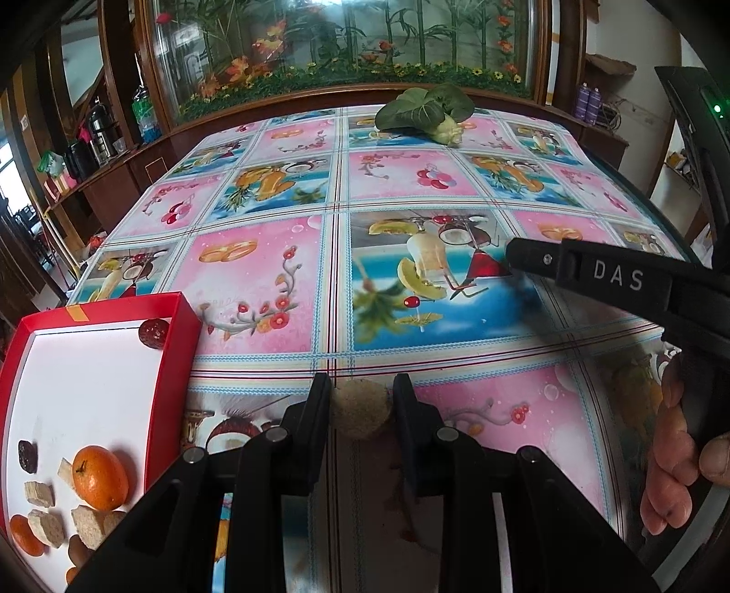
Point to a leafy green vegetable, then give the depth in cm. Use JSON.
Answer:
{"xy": [424, 112], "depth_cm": 30.5}

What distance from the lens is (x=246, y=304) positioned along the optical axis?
0.169m

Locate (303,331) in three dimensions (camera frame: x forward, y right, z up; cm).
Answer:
(15.4, -3.3, -1.3)

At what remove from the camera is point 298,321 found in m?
0.159

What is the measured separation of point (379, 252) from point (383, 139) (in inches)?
10.06

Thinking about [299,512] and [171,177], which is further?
[171,177]

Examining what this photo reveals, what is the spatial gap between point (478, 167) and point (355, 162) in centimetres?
14.7

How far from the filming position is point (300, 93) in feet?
2.912

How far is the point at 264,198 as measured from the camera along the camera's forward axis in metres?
0.253

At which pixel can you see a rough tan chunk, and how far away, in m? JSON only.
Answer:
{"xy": [361, 411], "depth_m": 0.101}

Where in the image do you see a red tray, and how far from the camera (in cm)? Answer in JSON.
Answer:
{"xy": [176, 361], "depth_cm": 12.5}

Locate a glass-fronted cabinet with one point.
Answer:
[347, 50]

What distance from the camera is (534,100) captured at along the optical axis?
88.6cm

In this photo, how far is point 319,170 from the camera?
0.939 feet

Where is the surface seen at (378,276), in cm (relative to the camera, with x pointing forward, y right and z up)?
(17.7, 1.0, 2.0)

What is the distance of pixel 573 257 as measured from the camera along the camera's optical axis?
2.89 inches

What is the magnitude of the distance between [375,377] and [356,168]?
0.237 metres

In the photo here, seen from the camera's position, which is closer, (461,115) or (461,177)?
(461,177)

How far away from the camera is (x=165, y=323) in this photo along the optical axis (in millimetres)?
141

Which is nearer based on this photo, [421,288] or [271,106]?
[421,288]
